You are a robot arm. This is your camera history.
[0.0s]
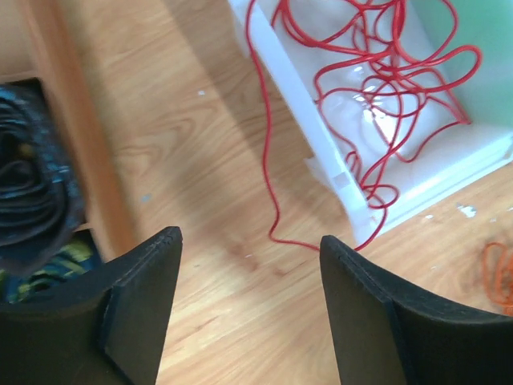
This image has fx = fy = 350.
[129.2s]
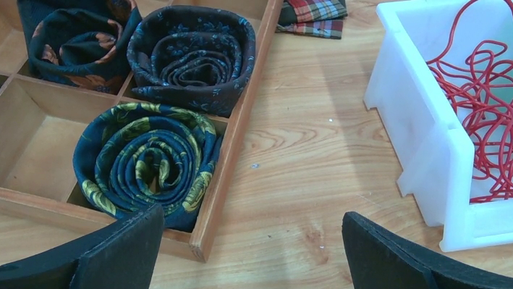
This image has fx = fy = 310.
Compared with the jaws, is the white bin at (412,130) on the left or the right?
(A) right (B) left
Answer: (A) right
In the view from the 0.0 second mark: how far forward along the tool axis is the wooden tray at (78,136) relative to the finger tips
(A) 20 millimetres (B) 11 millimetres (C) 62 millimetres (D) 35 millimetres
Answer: (C) 62 millimetres
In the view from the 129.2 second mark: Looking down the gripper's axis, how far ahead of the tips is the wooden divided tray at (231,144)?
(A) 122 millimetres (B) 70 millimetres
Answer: (B) 70 millimetres
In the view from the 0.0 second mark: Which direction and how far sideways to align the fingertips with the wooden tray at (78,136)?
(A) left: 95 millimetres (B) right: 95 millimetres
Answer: (A) left: 95 millimetres
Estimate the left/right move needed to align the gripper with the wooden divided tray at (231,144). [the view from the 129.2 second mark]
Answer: Left: 16 millimetres.
